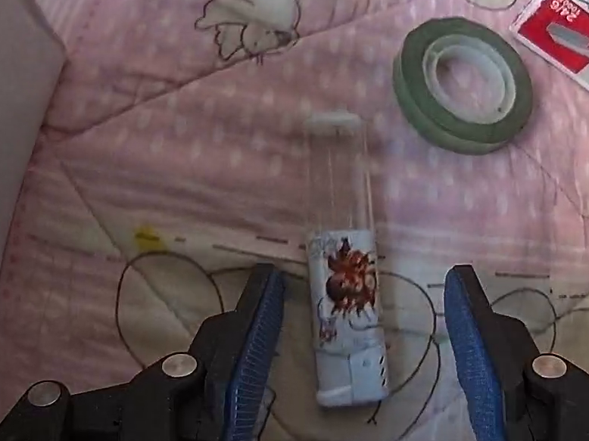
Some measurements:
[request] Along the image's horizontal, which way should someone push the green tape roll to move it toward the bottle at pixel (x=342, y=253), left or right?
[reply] Left.
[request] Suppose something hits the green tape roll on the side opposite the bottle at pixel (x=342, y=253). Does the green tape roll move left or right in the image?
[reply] Left.
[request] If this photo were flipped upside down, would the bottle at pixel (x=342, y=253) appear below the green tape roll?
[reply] No.
